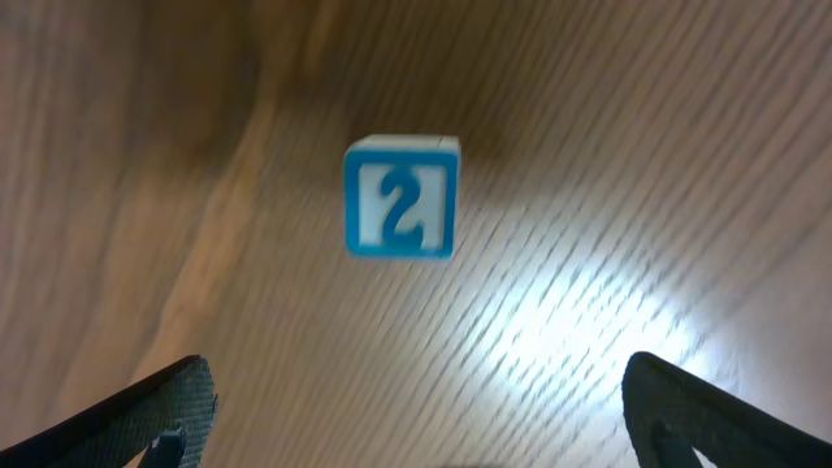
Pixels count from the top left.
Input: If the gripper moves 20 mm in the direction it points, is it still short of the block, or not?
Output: Yep
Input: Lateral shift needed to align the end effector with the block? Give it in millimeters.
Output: Left: 3 mm
